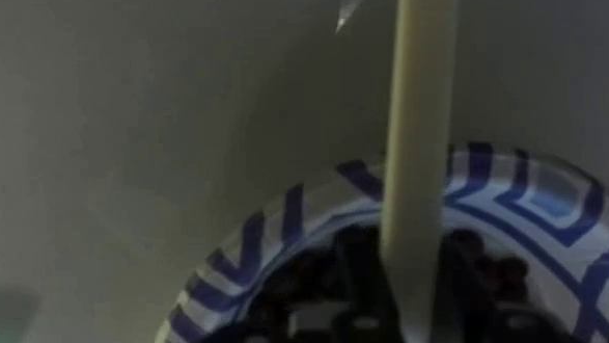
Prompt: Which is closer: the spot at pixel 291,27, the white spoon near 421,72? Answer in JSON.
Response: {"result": "white spoon near 421,72"}

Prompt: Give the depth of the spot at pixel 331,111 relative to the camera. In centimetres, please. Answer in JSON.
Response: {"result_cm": 21.0}

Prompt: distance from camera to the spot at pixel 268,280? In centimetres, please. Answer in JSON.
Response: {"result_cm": 18.2}

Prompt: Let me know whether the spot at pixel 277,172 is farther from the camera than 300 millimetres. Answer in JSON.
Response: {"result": false}

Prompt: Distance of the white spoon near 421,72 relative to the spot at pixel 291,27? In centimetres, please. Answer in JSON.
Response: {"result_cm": 6.1}

